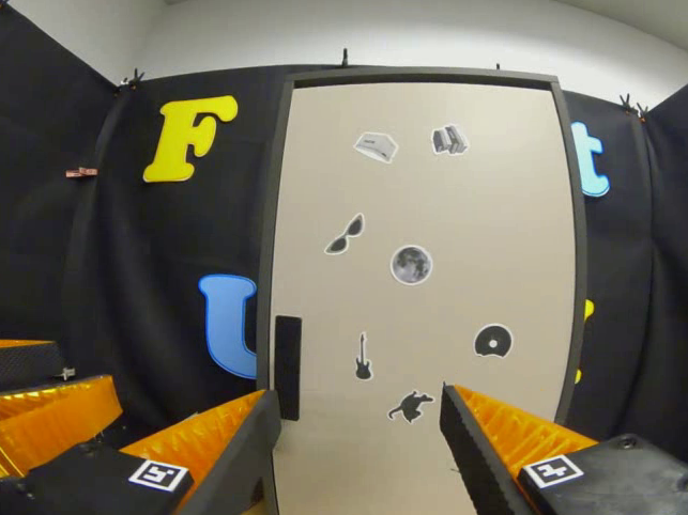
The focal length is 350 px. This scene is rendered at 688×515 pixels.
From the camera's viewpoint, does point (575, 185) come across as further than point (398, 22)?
No

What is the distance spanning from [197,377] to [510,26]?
1.964 metres

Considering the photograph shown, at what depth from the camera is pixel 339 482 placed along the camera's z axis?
36.7cm

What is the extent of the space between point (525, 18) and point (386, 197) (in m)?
1.622

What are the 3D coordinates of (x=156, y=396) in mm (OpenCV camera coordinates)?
(-570, 492, 854)

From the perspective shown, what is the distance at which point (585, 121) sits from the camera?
84.9cm

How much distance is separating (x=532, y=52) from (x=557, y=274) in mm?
1258

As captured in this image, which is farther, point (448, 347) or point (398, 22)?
point (398, 22)

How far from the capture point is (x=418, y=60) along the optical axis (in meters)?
1.109

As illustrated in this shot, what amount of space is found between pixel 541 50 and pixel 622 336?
4.191 ft

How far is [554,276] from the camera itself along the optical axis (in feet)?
1.141

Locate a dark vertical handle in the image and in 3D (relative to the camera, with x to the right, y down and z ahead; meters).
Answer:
[287,368], at (-0.068, 0.150, 0.385)

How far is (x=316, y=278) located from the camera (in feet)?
1.275

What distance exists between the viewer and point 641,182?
0.806 m

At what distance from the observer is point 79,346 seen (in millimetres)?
817

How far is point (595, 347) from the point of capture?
809 millimetres

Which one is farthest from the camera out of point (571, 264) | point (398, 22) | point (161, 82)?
point (398, 22)

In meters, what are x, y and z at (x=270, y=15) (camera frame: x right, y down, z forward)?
(-0.361, -1.281, 1.199)
